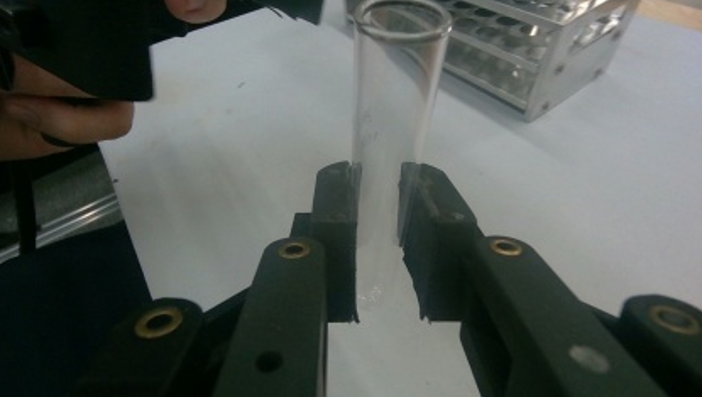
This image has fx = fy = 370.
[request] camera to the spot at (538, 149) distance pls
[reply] 10.1 inches
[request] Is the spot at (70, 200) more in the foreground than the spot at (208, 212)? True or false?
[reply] false
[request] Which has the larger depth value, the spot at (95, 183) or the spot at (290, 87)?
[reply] the spot at (95, 183)
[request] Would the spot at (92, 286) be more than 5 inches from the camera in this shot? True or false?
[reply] true
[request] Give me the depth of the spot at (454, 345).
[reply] 6.9 inches
